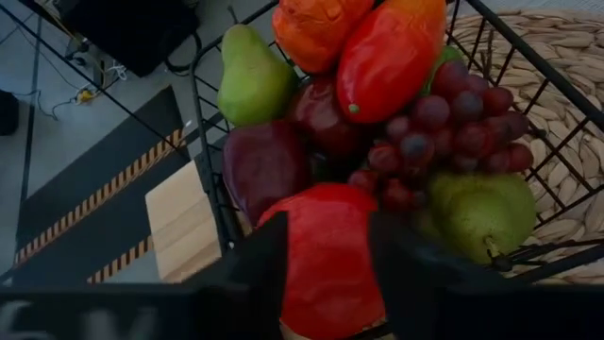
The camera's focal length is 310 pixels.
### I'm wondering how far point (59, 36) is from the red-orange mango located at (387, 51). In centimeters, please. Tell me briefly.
381.7cm or so.

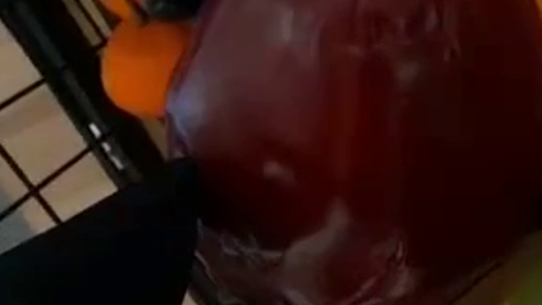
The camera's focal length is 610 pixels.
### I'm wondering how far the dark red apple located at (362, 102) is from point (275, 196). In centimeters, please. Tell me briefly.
2.1cm or so.

